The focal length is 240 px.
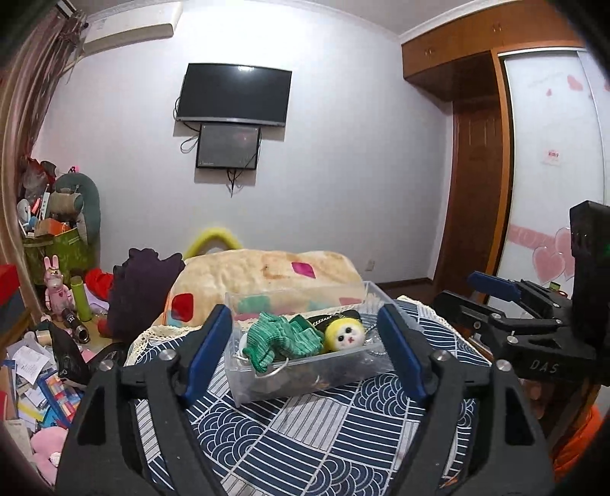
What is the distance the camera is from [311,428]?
210 mm

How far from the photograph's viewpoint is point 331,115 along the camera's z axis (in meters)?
1.560

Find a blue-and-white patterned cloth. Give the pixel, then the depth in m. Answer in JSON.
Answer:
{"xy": [305, 439], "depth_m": 0.195}

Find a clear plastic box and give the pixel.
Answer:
[305, 378]

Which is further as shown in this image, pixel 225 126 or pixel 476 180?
pixel 476 180

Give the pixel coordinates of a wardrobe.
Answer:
(534, 153)

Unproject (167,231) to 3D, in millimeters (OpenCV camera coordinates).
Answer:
(-944, -109, 1408)

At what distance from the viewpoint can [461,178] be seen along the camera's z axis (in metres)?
1.906

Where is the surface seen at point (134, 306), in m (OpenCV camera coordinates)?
(-0.509, 0.176, 0.542)

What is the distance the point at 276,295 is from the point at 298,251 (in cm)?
140.1

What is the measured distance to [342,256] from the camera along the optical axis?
104.3cm

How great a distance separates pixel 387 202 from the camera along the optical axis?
1929 mm

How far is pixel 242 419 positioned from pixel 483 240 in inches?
89.55

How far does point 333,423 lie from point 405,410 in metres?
0.095

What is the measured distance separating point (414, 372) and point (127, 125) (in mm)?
1845

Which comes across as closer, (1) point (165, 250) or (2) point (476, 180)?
(1) point (165, 250)

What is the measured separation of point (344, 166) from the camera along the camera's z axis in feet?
5.615

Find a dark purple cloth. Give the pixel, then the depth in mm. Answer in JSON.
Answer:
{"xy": [141, 290], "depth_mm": 593}

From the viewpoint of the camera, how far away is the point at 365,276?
6.788 feet

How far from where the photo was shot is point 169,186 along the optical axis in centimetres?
133.6

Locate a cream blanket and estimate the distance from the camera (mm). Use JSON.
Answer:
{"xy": [267, 275], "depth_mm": 795}

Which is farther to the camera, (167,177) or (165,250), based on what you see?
(165,250)
